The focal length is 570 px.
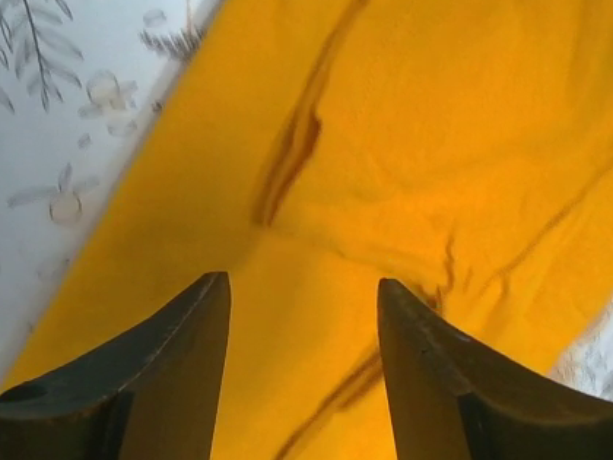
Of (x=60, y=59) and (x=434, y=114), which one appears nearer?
(x=60, y=59)

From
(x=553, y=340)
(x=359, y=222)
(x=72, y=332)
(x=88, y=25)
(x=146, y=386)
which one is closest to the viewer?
(x=146, y=386)

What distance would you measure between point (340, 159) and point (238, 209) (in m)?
0.04

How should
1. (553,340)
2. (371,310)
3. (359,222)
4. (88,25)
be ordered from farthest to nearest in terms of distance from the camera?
(553,340)
(371,310)
(359,222)
(88,25)

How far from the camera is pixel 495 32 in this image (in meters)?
0.18

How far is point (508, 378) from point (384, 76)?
0.11m

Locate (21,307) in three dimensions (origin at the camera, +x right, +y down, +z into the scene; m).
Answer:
(-0.079, 0.021, 0.158)

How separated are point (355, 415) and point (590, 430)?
19.4cm

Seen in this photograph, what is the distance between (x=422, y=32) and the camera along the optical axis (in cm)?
16.9

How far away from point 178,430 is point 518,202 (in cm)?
15.0

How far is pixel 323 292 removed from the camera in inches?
7.77

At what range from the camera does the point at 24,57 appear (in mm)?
134

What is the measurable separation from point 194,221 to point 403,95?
0.07 metres

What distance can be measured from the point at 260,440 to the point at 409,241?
91mm

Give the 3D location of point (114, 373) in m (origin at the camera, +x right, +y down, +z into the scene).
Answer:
(-0.028, 0.021, 0.084)

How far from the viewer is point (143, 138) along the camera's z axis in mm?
154

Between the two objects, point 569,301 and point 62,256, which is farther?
point 569,301

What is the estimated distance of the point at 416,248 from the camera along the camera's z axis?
0.663ft

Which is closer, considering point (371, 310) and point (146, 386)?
point (146, 386)

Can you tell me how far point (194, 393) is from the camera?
110 mm

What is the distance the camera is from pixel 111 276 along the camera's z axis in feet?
0.53

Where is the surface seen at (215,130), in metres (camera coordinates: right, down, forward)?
(-0.025, -0.027, 0.155)

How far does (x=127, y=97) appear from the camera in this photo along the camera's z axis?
0.15 m
